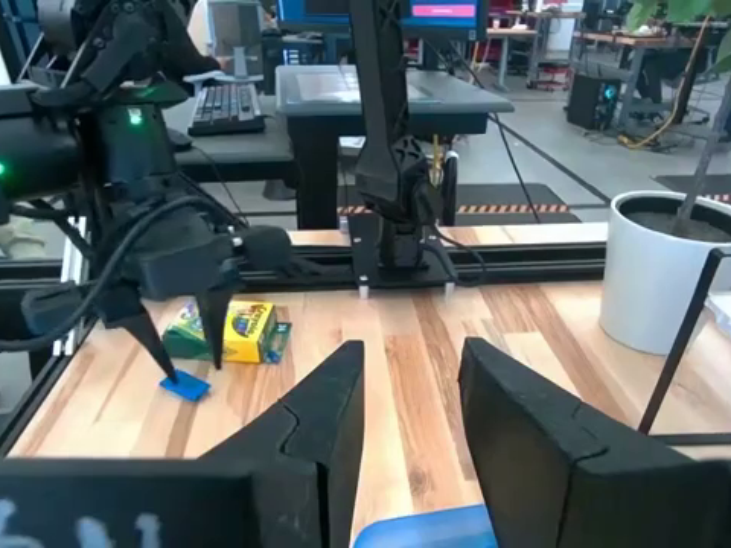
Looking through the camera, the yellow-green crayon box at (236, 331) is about 49.8 cm away.
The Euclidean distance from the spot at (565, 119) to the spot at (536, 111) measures 35.9 cm.
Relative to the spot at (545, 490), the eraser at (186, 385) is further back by 39.7 cm.
